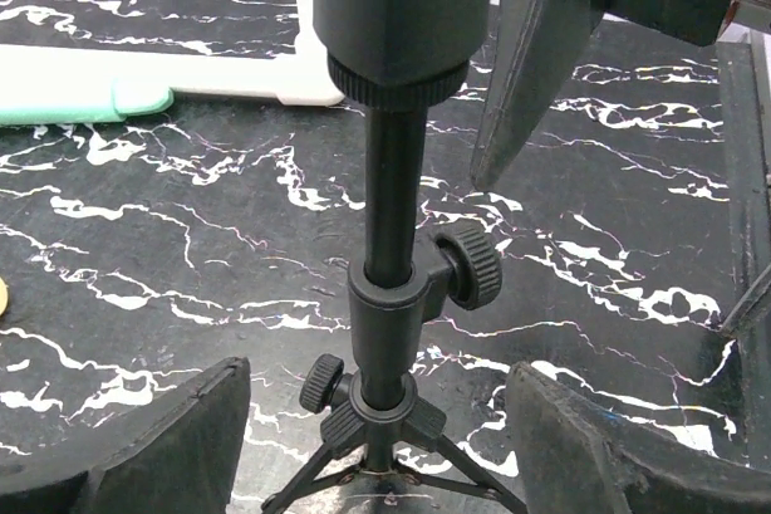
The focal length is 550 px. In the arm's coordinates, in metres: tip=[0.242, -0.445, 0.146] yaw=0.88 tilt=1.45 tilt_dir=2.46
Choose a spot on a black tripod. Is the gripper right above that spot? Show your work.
Black tripod: pixel (436, 264)
Going straight down, the gripper lands at: (380, 440)
Offset right in the image ≈ 0.018 m
Offset up in the image ≈ 0.027 m
Image right, in the arm's axes = (cos(yaw), sin(yaw)) = (cos(0.88), sin(0.88)) = (0.637, 0.771)
Image up, in the arm's axes = (-sin(yaw), cos(yaw)) = (-0.771, 0.637)
Move = offset right × image right + offset up × image up = 0.018 × (0.637, 0.771) + 0.027 × (-0.771, 0.637) = (-0.009, 0.031) m
Goal = tip + move = (0.242, -0.445) + (-0.009, 0.031) = (0.233, -0.414) m
Distance to move = √((-0.009)² + 0.031²) = 0.032 m
Lined up (within 0.02 m)? 0.032 ≥ 0.02, so no
